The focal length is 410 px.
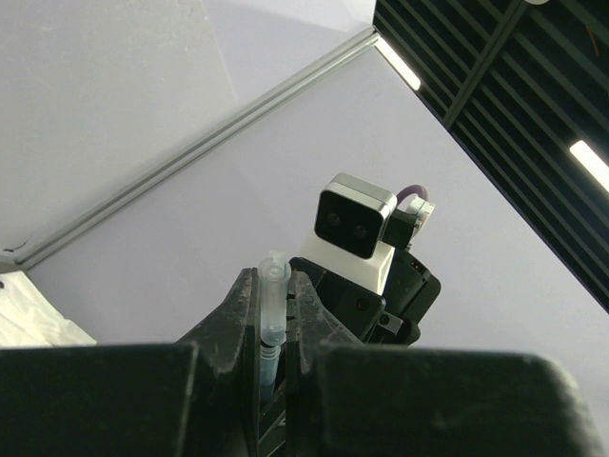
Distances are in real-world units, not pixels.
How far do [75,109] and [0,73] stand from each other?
0.423ft

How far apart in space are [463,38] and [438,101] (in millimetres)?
528

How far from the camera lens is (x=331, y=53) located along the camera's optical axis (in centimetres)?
93.3

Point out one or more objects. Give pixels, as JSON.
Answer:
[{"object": "clear cap", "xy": [272, 271]}]

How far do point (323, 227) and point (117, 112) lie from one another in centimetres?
56.7

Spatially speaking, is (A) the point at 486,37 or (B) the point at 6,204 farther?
(A) the point at 486,37

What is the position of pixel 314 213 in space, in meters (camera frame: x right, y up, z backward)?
(0.020, 0.031, -0.881)

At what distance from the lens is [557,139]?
2279 millimetres

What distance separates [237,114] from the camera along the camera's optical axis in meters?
0.909

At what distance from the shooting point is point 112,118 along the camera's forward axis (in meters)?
0.684

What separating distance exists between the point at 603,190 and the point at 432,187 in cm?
184.4

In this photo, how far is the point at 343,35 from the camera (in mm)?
919

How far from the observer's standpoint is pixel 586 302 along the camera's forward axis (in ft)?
2.702

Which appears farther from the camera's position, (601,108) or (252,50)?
(601,108)

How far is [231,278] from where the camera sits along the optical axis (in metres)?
0.854

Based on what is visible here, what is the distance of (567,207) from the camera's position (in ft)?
8.022

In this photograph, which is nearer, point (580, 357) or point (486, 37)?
point (580, 357)

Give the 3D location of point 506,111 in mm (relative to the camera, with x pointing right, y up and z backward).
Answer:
(1168, 676, -2455)
